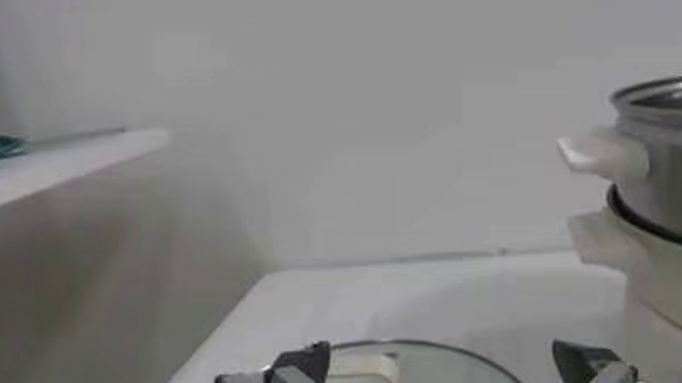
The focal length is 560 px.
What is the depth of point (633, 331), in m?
0.376
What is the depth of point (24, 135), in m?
0.731
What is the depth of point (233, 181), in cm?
72.5
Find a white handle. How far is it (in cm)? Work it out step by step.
Pixel: (605, 154)
Endpoints: (561, 154), (647, 154)
Size in the image = 647 - 561 = 86 px
Real size ~ 5.0 cm
Distance from the camera = focal length * real size / size in the image = 560 * 5.0 / 86 = 32.6 cm
